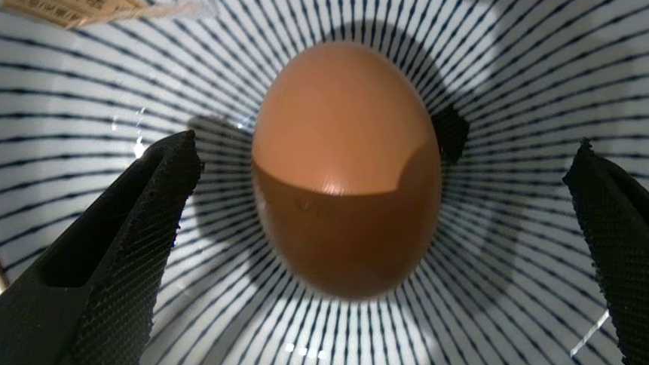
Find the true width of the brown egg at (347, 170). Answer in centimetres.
4.0 cm.
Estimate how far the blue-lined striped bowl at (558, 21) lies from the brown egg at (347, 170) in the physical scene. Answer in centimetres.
6.8 cm.
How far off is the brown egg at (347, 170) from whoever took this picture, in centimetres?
9.3 cm.
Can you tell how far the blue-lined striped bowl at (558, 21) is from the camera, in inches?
4.6 in.
